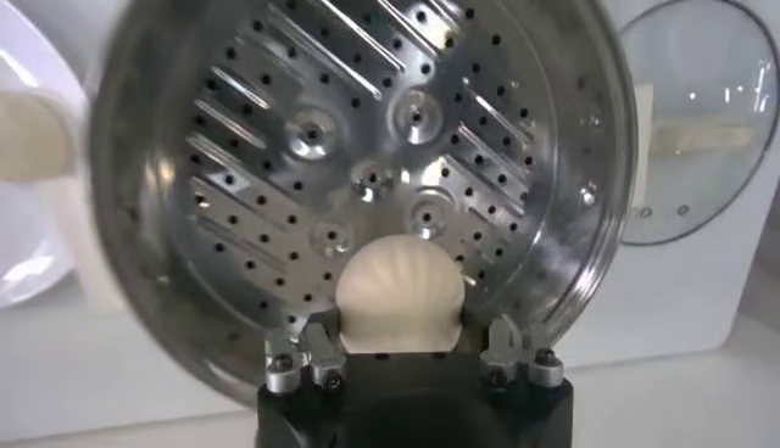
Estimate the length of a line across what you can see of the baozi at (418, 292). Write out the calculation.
Physical span ≈ 7.3 cm
Edges: (335, 294), (464, 292)
Span in pixels = √((464 − 335)² + (294 − 292)²) = 129 px
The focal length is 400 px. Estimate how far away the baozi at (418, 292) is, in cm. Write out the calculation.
Depth = focal length × physical span / span in pixels = 400 × 7.3 / 129 = 22.6 cm
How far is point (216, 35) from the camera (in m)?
0.211
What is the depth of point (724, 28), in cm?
40.0
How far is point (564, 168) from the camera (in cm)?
26.4
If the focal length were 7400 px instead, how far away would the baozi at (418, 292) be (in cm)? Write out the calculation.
Depth = focal length × physical span / span in pixels = 7400 × 7.3 / 129 = 418.8 cm
